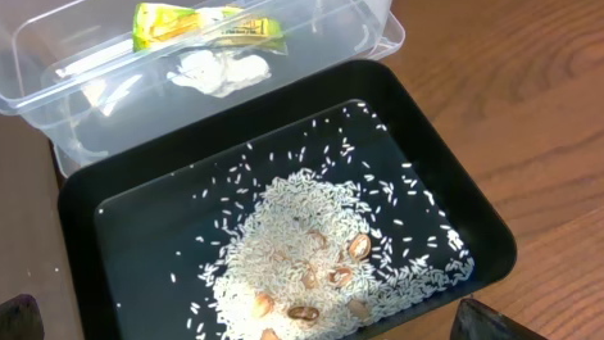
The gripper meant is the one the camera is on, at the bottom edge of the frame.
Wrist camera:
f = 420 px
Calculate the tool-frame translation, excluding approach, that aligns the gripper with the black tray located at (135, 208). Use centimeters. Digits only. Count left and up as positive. [8.6, -8.6]
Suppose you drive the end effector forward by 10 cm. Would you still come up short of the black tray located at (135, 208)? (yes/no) Yes.
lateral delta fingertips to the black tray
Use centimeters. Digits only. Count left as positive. 8.6
